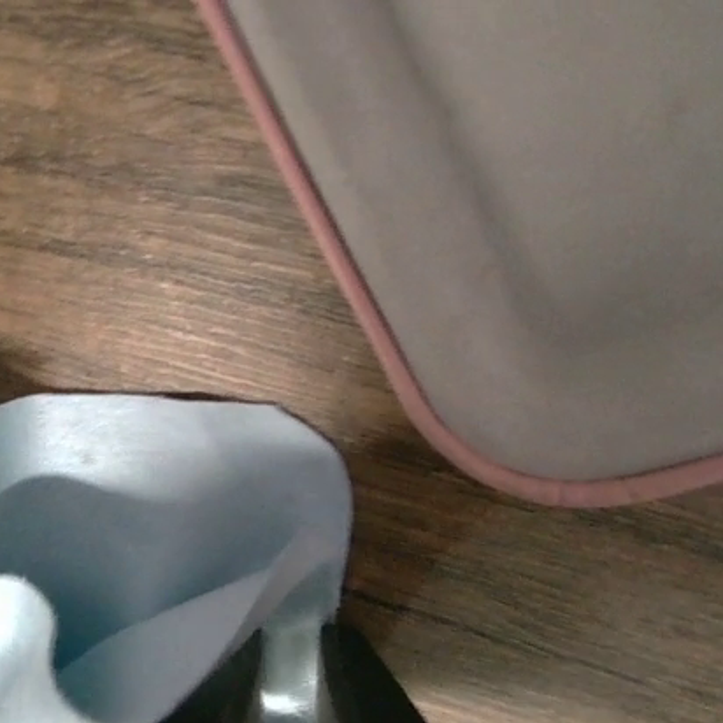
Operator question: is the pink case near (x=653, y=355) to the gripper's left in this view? No.
